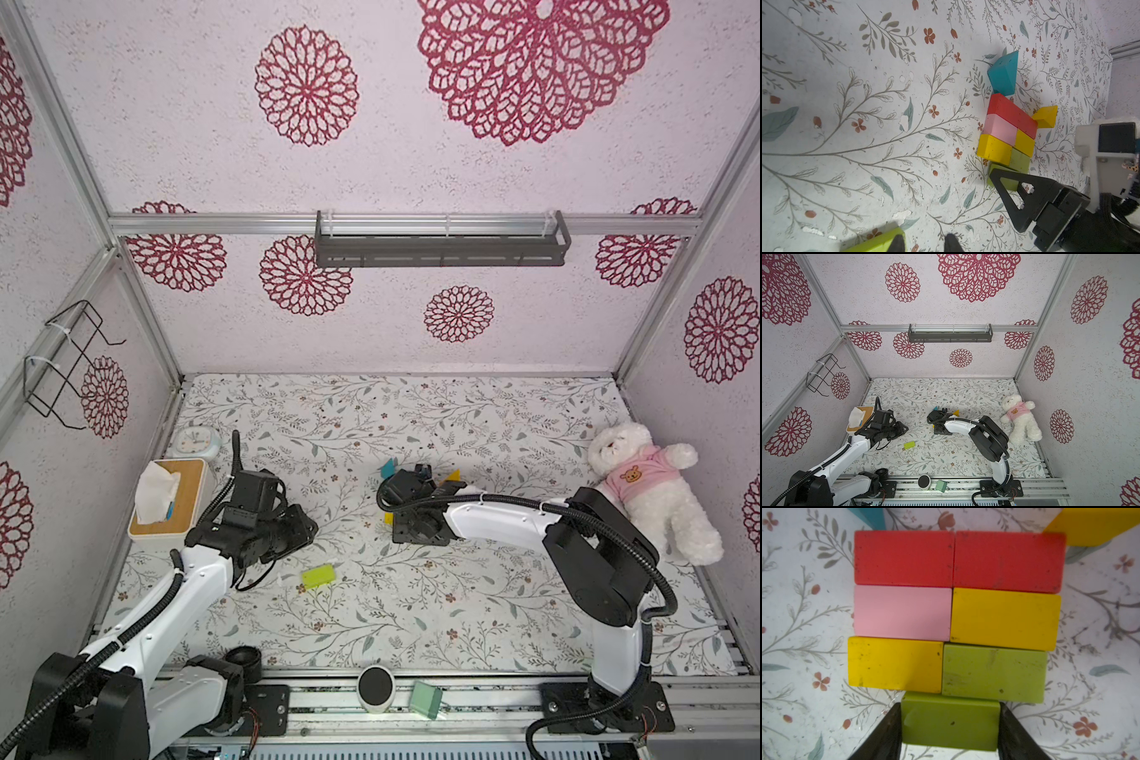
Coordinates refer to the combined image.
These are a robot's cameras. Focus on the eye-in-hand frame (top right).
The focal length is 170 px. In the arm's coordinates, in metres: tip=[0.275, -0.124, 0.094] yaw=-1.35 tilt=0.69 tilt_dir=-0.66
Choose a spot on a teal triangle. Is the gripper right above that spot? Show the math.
Teal triangle: pixel (1003, 72)
Going straight down, the gripper lands at: (878, 195)
Offset right in the picture ~ 0.166 m
Offset up in the picture ~ 0.136 m
Picture right, in the arm's axes = (cos(yaw), sin(yaw)) = (cos(-1.35), sin(-1.35)) = (0.219, -0.976)
Picture up, in the arm's axes = (-sin(yaw), cos(yaw)) = (0.976, 0.219)
Move = offset right * picture right + offset up * picture up = 0.166 * (0.219, -0.976) + 0.136 * (0.976, 0.219) = (0.169, -0.132) m
New position = tip + move = (0.275, -0.124) + (0.169, -0.132) = (0.444, -0.256) m
Length of the move = sqrt(0.169**2 + (-0.132)**2) = 0.214 m
Lined up (within 0.02 m)? 0.214 >= 0.02, so no
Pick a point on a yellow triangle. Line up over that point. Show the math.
Yellow triangle: pixel (1046, 117)
Going straight down, the gripper lands at: (878, 195)
Offset right in the picture ~ 0.288 m
Offset up in the picture ~ 0.086 m
Picture right, in the arm's axes = (cos(yaw), sin(yaw)) = (cos(-1.35), sin(-1.35)) = (0.219, -0.976)
Picture up, in the arm's axes = (-sin(yaw), cos(yaw)) = (0.976, 0.219)
Move = offset right * picture right + offset up * picture up = 0.288 * (0.219, -0.976) + 0.086 * (0.976, 0.219) = (0.147, -0.262) m
New position = tip + move = (0.275, -0.124) + (0.147, -0.262) = (0.422, -0.386) m
Length of the move = sqrt(0.147**2 + (-0.262)**2) = 0.300 m
Lined up to begin with (within 0.02 m)? 0.300 >= 0.02, so no
